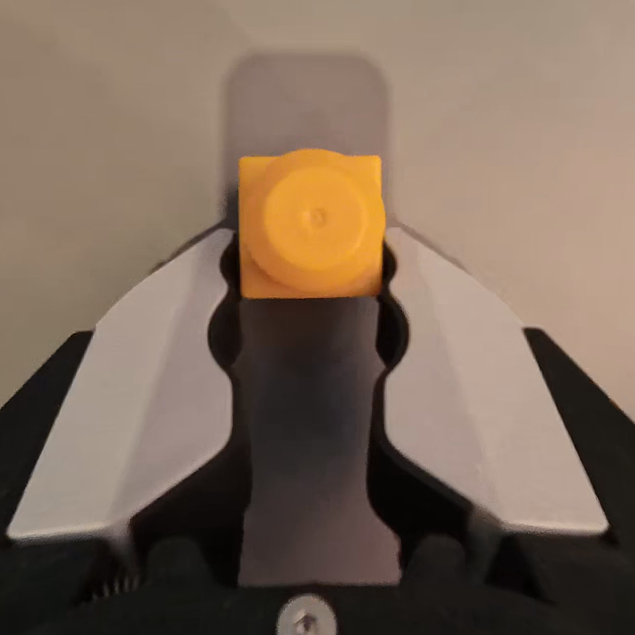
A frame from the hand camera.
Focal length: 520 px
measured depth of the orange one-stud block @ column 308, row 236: 9.4 cm
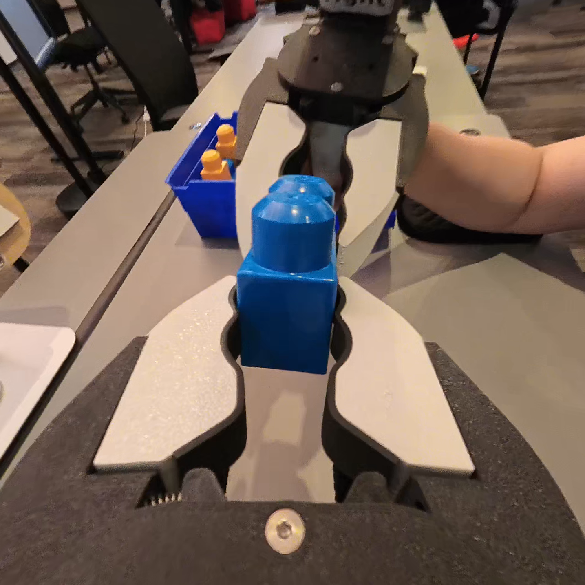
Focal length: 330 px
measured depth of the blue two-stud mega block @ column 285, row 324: 10.7 cm
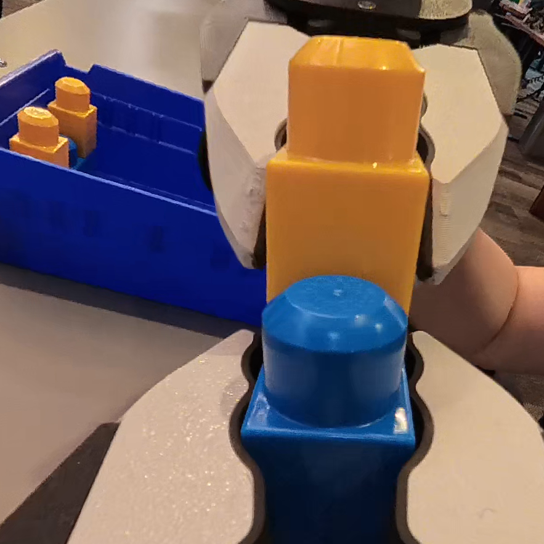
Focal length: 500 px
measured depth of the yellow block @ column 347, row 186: 10.2 cm
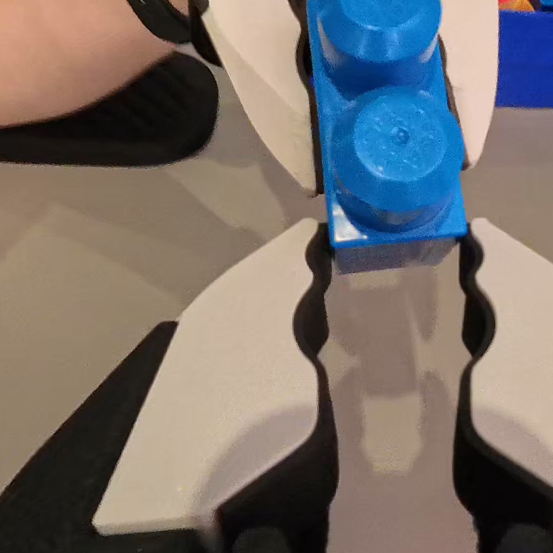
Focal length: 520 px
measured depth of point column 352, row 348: 33.1 cm
